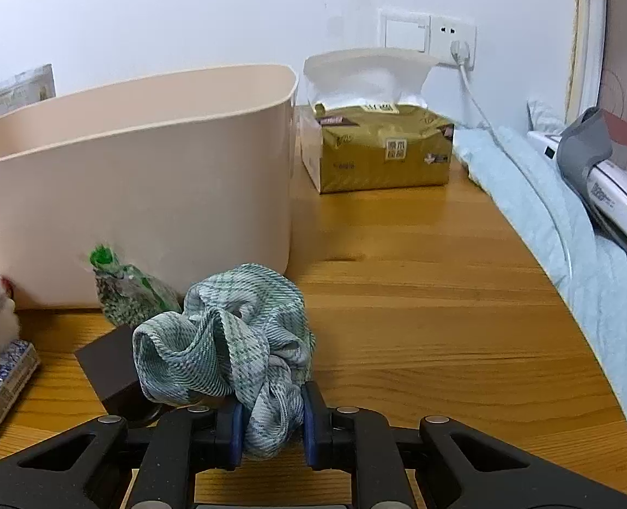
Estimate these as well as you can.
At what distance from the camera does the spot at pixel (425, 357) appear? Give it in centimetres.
Roughly 21.2 cm from the viewpoint.
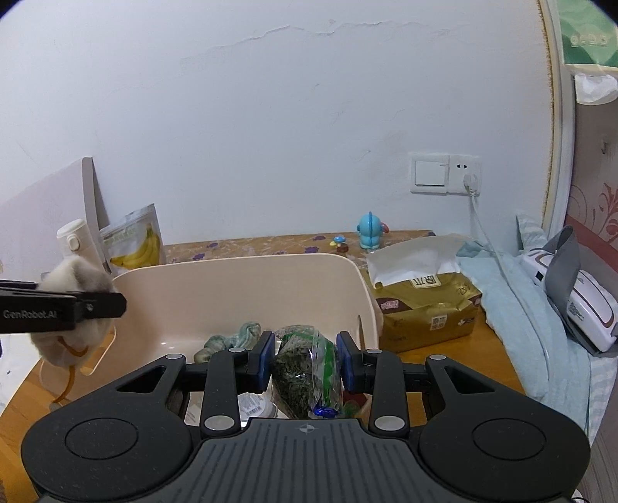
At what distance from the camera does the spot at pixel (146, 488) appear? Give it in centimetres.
Roughly 3.4 cm from the viewpoint.
